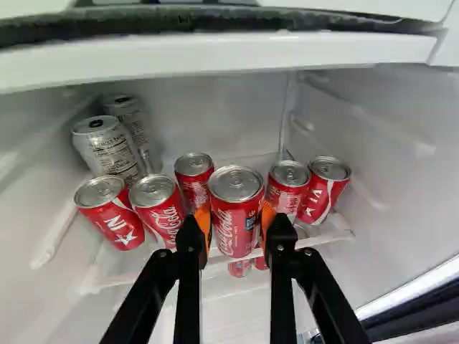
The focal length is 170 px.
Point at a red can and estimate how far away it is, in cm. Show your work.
Position in the image: (231, 235)
Edge pixels: (212, 211), (260, 211)
Apparent span = 260 - 212 = 48 px
Real span: about 4.6 cm
Depth = focal length * real span / apparent span = 170 * 4.6 / 48 = 16.3 cm
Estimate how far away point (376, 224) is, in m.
0.229
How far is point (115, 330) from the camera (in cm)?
7.8
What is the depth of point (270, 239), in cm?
13.1
